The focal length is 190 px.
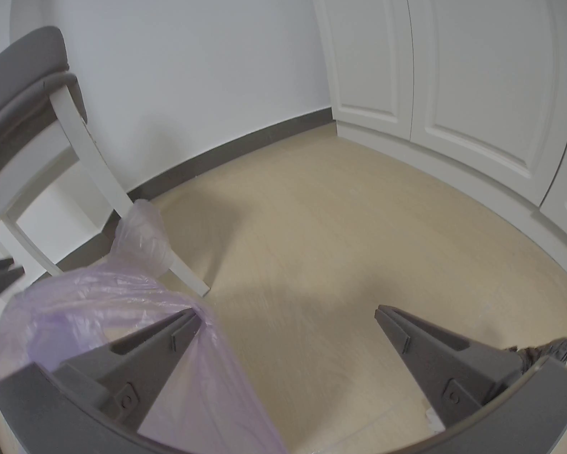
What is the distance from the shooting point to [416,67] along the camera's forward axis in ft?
1.009

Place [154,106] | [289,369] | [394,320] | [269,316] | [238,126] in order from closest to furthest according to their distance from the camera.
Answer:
[394,320]
[289,369]
[269,316]
[154,106]
[238,126]

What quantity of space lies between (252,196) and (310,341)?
45.6 cm

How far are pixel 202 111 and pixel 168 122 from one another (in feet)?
0.526

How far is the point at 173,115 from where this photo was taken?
2.121 feet

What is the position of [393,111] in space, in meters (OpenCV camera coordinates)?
(0.341, -0.356, 0.460)

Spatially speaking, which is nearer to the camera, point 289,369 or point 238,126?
point 289,369

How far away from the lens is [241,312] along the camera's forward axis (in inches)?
12.88

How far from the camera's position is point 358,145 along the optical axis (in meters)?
0.697

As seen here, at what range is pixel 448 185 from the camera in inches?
16.40

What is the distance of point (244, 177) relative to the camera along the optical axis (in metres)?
0.708

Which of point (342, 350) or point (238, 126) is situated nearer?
point (342, 350)

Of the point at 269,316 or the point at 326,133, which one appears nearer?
the point at 269,316

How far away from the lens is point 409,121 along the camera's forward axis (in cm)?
42.7

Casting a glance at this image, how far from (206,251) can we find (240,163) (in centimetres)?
50.7

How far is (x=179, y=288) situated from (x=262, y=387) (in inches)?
11.27

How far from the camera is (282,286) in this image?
349 mm

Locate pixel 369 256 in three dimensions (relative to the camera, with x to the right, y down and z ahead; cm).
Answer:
(17.1, 6.0, 34.5)

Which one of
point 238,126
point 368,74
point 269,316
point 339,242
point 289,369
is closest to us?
point 289,369

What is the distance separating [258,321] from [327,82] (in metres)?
1.102

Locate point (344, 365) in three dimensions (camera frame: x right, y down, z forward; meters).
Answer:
(0.088, 0.204, 0.228)

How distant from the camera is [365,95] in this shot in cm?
51.4

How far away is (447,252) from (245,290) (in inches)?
16.42
